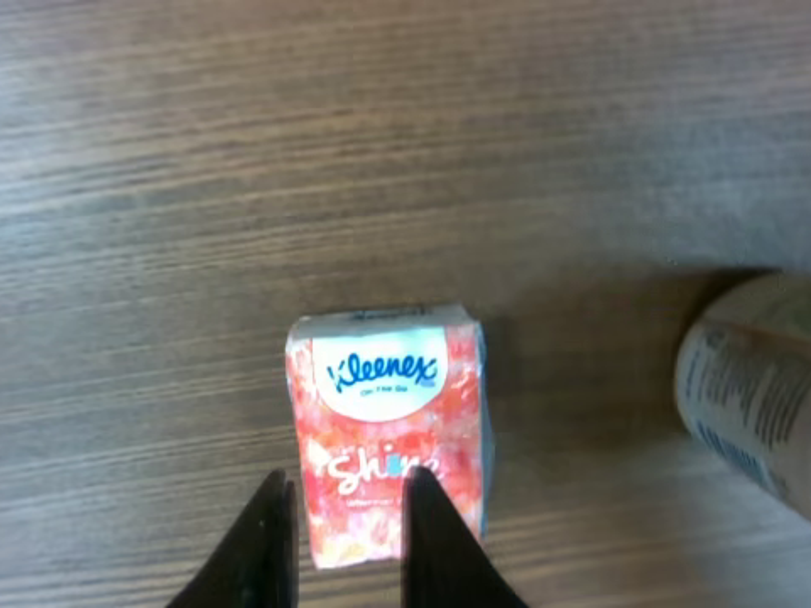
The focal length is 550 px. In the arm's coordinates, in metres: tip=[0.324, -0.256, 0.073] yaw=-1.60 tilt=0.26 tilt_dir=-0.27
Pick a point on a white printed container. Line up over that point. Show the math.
White printed container: at (786, 352)
Going straight down, the gripper lands at: (339, 403)
Gap right in the picture ~ 0.117 m
Gap up in the picture ~ 0.013 m
Picture right, in the arm's axes = (cos(yaw), sin(yaw)) = (cos(-1.60), sin(-1.60)) = (-0.029, -1.000)
Picture up, in the arm's axes = (-sin(yaw), cos(yaw)) = (1.000, -0.029)
Move = gap right * picture right + gap up * picture up = 0.117 * (-0.029, -1.000) + 0.013 * (1.000, -0.029) = (0.010, -0.117) m
New position = tip + move = (0.324, -0.256) + (0.010, -0.117) = (0.334, -0.373) m
Distance to move = sqrt(0.010**2 + (-0.117)**2) = 0.117 m
Lined up before the move (within 0.02 m)? 0.117 >= 0.02, so no
